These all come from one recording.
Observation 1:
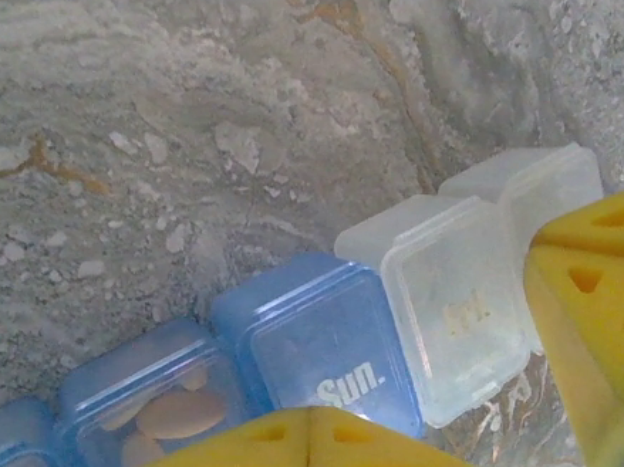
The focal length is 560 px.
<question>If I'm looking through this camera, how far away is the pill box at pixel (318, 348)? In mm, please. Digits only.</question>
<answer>94</answer>
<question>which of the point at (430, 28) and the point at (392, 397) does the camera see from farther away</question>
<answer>point at (430, 28)</answer>
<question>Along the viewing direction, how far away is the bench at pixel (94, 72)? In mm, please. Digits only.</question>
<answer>92</answer>
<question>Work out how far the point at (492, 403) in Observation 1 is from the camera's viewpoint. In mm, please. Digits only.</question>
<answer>148</answer>
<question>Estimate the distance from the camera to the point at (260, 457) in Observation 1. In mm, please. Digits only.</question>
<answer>72</answer>
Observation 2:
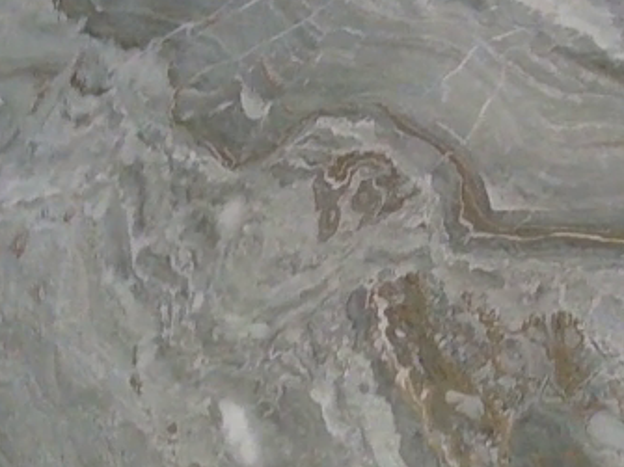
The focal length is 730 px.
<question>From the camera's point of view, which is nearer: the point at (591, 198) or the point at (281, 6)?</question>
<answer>point at (591, 198)</answer>
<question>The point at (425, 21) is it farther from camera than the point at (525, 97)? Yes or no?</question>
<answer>Yes</answer>
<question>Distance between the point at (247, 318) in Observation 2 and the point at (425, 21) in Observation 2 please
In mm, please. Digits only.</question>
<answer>177</answer>
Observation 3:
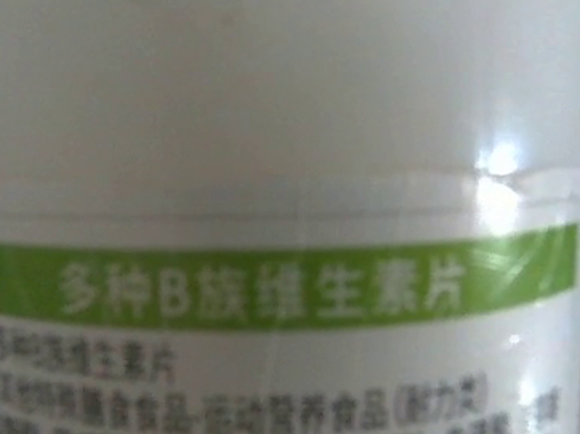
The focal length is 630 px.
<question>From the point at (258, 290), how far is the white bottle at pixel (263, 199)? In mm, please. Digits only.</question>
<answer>6</answer>
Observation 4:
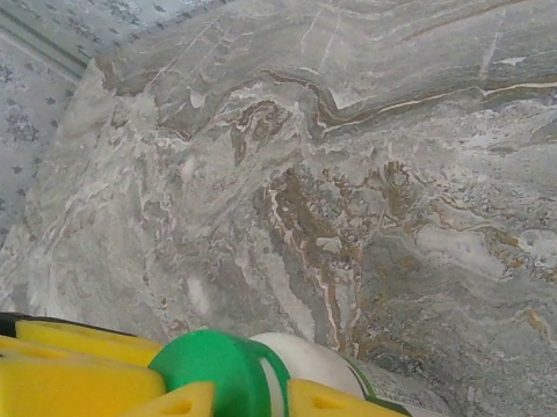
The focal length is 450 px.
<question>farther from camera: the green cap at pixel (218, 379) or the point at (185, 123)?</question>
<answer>point at (185, 123)</answer>
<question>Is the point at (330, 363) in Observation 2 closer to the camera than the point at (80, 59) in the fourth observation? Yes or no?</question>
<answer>Yes</answer>
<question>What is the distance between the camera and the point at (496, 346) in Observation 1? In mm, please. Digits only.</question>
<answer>112</answer>
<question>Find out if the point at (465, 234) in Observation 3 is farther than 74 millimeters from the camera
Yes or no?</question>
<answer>No</answer>
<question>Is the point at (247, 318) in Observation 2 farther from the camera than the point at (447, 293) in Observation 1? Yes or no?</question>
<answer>Yes</answer>
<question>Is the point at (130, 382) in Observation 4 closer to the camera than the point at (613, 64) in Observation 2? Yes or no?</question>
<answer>Yes</answer>
